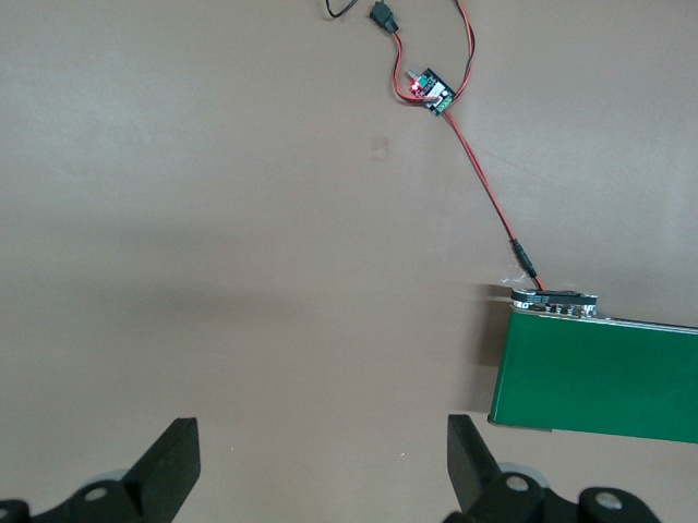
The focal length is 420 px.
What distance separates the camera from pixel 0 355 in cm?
58.2

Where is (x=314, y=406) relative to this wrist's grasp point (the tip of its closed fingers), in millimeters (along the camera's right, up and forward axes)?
(-44, -140, 443)

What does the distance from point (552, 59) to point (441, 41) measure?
143 mm

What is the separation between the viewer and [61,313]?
0.573m

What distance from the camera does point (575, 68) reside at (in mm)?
528

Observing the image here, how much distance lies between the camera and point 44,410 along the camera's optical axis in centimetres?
59.8

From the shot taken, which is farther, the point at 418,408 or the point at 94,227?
the point at 418,408

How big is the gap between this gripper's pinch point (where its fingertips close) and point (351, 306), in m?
0.417

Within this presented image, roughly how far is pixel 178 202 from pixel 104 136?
12.1 centimetres

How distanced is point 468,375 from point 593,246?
0.247 meters

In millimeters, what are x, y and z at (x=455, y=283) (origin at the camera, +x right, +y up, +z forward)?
(140, -24, 577)

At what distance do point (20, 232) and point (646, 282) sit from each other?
85.0 cm

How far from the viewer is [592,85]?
0.533 metres

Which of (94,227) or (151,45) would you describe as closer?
(151,45)

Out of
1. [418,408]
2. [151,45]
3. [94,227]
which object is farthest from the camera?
[418,408]

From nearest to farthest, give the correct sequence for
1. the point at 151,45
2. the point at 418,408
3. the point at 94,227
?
the point at 151,45
the point at 94,227
the point at 418,408

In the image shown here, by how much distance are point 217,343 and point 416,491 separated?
1.221ft

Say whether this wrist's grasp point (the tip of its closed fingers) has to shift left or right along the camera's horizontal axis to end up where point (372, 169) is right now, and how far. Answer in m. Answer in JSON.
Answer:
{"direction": "right", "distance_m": 0.036}

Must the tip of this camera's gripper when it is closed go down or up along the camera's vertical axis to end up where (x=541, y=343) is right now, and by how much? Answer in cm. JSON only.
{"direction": "down", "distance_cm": 3.4}

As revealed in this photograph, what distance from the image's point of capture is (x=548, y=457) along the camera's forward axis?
0.631 meters

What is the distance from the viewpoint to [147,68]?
519 mm

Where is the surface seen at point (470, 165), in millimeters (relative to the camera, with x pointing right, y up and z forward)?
(153, 132, 548)

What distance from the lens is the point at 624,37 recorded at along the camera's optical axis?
0.523 m

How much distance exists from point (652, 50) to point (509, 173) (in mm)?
229

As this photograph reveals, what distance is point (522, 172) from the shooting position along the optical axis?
55.1 centimetres

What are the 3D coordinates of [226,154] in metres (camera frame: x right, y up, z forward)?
(-0.162, 0.144, 0.540)
